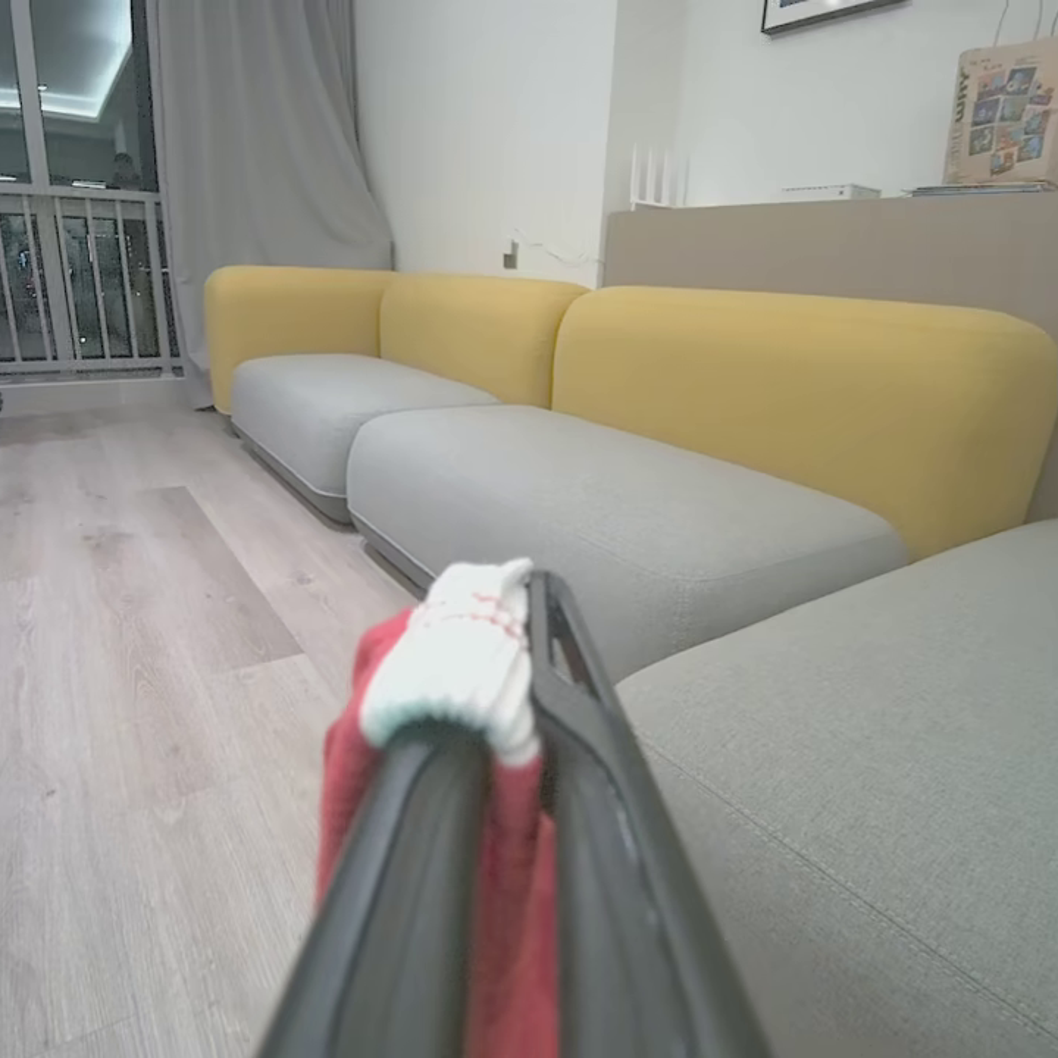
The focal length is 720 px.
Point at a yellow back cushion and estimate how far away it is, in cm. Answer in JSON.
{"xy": [872, 398], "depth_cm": 124.4}
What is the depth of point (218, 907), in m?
0.791
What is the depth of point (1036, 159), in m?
1.327
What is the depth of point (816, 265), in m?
1.620
